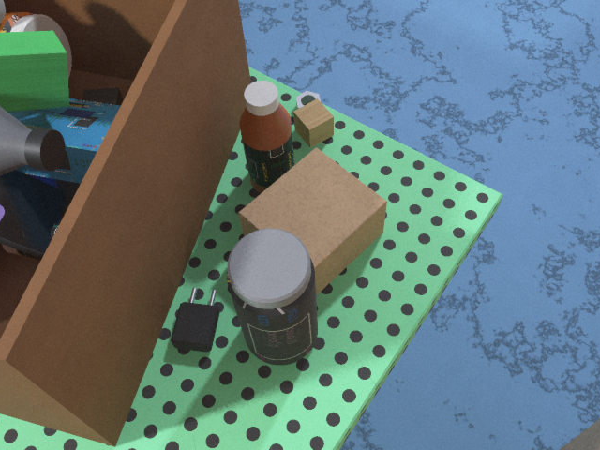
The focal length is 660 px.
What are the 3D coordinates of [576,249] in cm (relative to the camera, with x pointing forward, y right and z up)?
(163.4, 67.3, -6.1)

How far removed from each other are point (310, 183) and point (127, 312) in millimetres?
206

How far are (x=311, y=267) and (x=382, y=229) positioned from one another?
0.161 meters

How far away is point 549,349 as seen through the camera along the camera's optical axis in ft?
4.953

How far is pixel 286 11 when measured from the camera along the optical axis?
6.915ft

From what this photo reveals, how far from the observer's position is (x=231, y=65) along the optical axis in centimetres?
65.6

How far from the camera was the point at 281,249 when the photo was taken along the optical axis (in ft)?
1.629

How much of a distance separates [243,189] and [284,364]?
19.6 centimetres

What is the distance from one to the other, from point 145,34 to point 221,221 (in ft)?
0.711

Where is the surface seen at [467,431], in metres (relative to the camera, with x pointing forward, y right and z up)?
(1.425, 0.357, -0.441)

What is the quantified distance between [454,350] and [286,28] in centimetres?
112.3

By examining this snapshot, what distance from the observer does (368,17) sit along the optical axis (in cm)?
207.7

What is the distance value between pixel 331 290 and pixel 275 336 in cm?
11.6

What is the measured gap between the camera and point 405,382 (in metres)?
1.484

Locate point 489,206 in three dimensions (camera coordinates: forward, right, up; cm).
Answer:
(66.7, 18.9, 1.8)

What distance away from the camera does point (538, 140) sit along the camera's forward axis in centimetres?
180.7

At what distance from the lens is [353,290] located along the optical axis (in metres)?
0.627

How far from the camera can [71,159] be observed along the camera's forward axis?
0.602m
